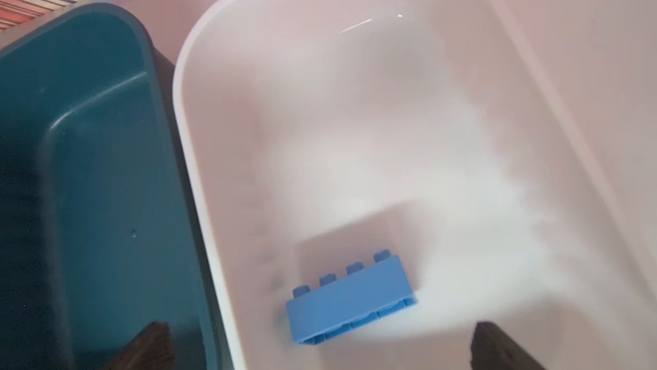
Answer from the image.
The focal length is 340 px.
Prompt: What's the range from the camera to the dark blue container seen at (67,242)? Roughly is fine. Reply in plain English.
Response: The camera is 10 in from the dark blue container seen at (67,242).

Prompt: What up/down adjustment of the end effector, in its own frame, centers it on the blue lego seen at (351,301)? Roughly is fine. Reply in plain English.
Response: For the arm to point straight at the blue lego seen at (351,301), its up/down shift in the tool frame is 2 in down.

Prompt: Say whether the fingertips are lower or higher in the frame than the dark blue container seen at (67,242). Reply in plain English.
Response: The fingertips are lower in the frame.

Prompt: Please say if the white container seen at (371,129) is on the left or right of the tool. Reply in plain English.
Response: Confirmed: right.

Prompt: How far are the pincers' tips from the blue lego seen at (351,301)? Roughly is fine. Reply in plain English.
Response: It measures 3 in.

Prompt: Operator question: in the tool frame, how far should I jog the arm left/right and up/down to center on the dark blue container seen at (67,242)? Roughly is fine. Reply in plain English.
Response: The sideways and vertical offset from the gripper's axis to the dark blue container seen at (67,242) is 7 in left and 3 in down.

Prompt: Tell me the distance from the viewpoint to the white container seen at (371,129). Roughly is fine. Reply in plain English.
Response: 9 in, roughly.

